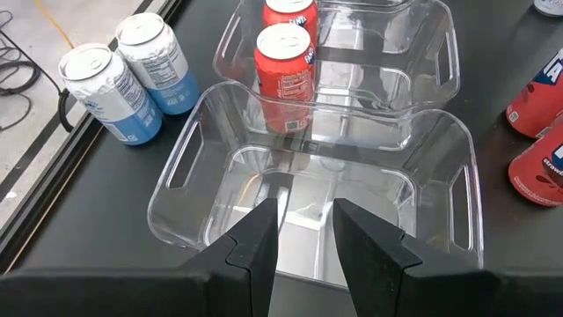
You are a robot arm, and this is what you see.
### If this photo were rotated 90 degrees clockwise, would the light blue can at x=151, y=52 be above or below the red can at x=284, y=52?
Above

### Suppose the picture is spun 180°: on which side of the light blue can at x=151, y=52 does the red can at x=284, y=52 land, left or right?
Left

